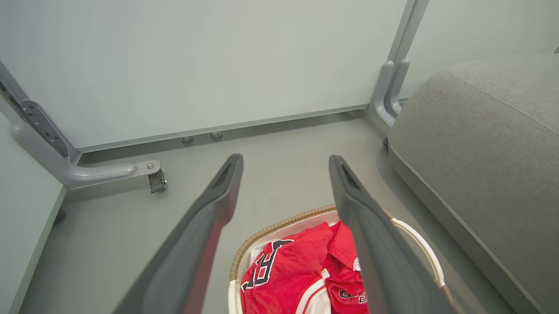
spatial distance point 220,46 to point 124,76 (centimeters): 25
nearer item, point 249,196 vs point 274,158: point 249,196
point 446,34 or point 124,76 in front: point 124,76
point 264,296 depth (centimeters): 33
estimated depth of point 220,46 (centimeters): 52
